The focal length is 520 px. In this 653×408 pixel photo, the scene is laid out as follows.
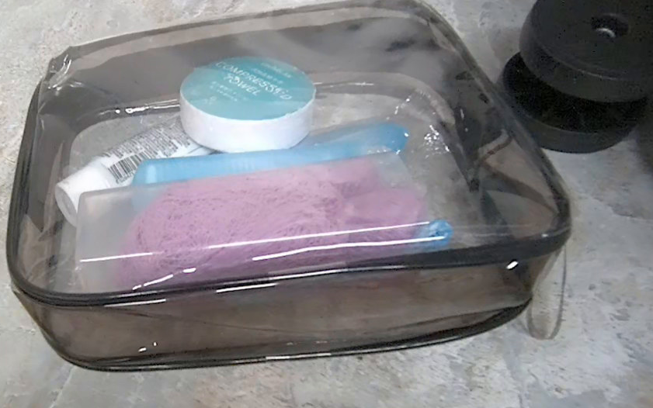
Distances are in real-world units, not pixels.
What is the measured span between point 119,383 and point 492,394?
123mm

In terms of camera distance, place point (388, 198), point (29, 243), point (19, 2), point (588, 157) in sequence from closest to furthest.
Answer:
point (29, 243) → point (388, 198) → point (588, 157) → point (19, 2)

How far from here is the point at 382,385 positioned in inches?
7.28

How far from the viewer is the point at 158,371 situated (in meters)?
0.173

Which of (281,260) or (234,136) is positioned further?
(234,136)

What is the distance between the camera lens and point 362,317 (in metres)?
0.174

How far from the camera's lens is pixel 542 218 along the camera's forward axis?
184 mm

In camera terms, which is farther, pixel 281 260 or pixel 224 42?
pixel 224 42

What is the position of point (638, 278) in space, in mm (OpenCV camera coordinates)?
(105, 26, 231)

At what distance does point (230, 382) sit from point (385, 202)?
7.8 centimetres

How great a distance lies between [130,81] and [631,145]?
0.731 ft

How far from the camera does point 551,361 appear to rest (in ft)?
0.663

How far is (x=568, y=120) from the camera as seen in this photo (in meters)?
0.265

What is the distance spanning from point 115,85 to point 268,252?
124 millimetres

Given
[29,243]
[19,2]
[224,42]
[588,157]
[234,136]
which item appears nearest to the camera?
[29,243]

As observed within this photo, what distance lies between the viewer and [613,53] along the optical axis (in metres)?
0.247

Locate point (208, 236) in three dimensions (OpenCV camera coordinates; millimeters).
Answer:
(-39, 11, 169)

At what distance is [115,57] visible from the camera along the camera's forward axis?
0.231 m

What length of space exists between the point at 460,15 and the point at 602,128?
0.384 feet

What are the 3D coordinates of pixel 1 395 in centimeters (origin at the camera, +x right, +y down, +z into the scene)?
(-11.2, 6.3, 15.7)

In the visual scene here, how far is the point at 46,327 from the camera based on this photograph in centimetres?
15.2

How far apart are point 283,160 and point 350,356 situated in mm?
74

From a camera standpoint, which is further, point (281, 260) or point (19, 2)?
point (19, 2)
